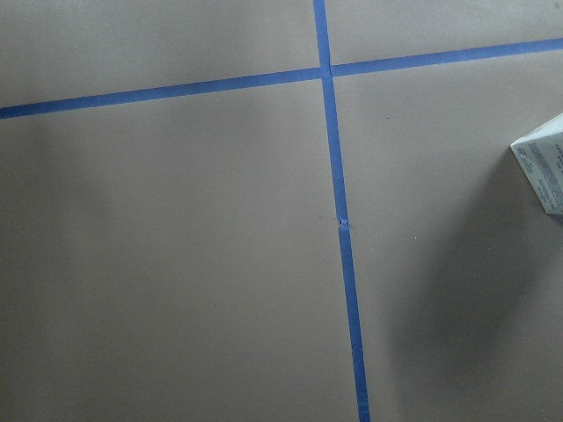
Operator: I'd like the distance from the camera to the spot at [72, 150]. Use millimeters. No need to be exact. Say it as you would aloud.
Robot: three hundred sixty-six millimetres
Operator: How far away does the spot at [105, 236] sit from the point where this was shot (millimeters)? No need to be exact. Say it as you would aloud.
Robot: three hundred sixty-eight millimetres
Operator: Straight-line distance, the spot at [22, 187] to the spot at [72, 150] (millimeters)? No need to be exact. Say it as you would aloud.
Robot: fifty-seven millimetres
